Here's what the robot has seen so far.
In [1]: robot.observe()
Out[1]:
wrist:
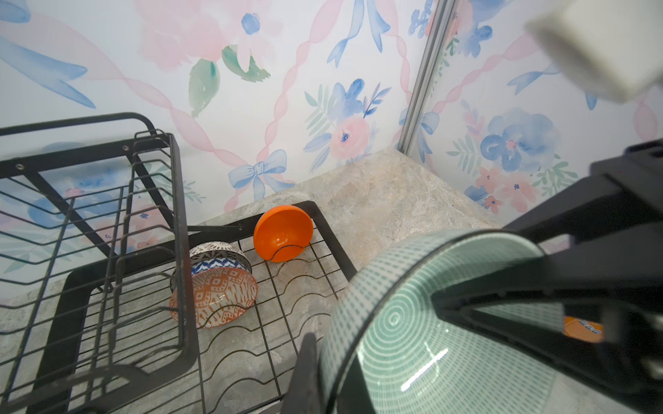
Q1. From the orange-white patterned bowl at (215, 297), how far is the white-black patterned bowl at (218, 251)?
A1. 9.7 cm

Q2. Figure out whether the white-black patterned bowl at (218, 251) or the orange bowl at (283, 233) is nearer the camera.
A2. the white-black patterned bowl

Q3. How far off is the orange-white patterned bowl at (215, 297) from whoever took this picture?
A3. 38.4 cm

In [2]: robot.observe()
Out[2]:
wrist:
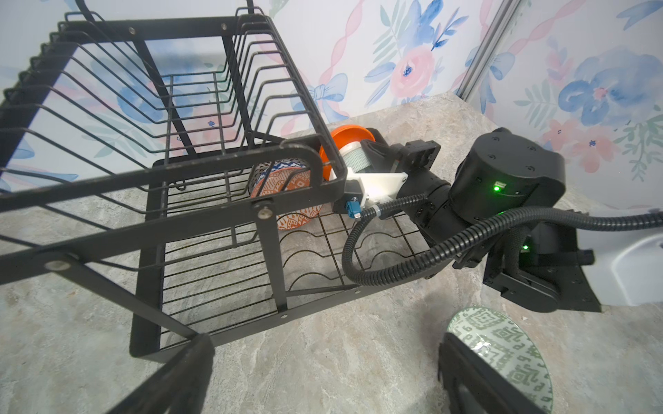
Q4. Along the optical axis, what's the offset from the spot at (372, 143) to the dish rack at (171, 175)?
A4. -24.3 cm

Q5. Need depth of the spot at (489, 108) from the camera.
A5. 70.7 cm

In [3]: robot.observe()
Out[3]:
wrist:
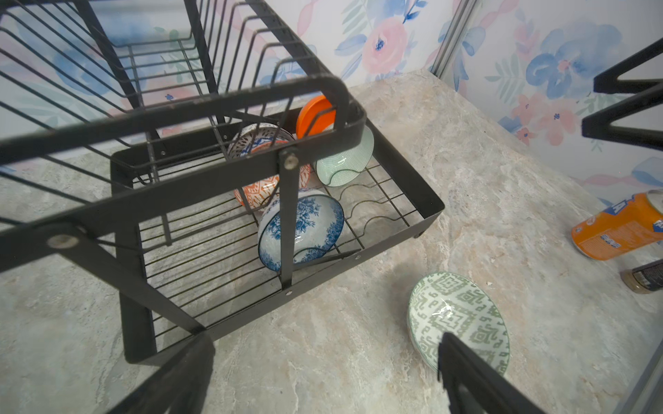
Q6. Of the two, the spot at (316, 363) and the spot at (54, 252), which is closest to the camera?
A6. the spot at (54, 252)

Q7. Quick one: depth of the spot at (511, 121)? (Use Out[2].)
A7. 66.3 cm

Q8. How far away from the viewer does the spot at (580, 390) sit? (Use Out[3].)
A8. 30.0 cm

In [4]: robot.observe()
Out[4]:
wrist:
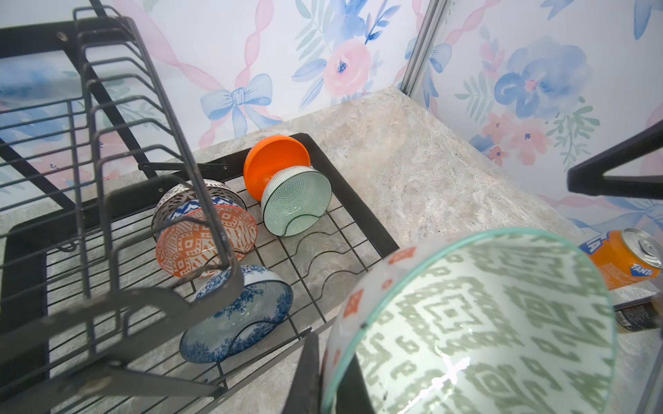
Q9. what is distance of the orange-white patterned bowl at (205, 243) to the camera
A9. 33.5 cm

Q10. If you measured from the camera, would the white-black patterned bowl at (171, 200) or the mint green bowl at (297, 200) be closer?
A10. the white-black patterned bowl

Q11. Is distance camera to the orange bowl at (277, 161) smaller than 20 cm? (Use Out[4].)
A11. no

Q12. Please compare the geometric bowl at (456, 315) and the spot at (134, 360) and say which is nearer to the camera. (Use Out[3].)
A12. the spot at (134, 360)

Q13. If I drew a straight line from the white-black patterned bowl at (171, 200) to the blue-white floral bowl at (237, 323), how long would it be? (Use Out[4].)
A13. 15.9 cm

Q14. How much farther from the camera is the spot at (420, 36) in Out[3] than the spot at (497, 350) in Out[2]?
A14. 32.0 cm

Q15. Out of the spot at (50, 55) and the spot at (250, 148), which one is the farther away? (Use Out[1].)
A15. the spot at (250, 148)

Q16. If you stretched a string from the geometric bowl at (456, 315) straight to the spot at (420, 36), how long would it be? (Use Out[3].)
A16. 66.0 cm

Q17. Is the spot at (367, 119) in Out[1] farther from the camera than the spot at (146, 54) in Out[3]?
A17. yes

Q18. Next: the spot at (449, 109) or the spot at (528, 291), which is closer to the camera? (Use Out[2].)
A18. the spot at (528, 291)

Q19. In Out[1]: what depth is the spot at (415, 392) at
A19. 12.3 cm

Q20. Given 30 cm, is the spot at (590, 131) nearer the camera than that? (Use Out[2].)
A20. no

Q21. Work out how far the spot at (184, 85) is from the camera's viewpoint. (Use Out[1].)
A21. 37.4 cm

